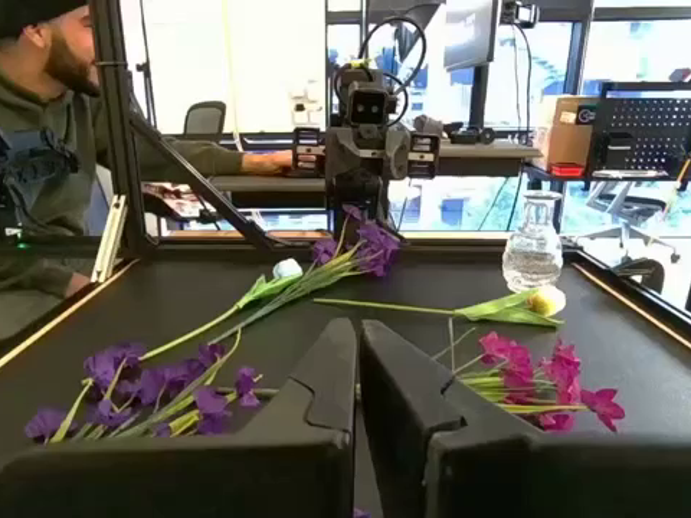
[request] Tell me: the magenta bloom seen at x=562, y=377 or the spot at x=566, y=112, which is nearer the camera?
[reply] the magenta bloom seen at x=562, y=377
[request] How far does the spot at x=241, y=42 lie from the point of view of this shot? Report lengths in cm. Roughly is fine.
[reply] 321 centimeters
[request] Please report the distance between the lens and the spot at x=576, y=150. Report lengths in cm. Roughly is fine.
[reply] 233 centimeters
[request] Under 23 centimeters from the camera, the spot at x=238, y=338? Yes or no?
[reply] no
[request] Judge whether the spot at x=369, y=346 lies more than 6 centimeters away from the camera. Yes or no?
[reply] yes
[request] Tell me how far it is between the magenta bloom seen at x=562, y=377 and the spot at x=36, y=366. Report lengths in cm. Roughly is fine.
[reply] 49 centimeters
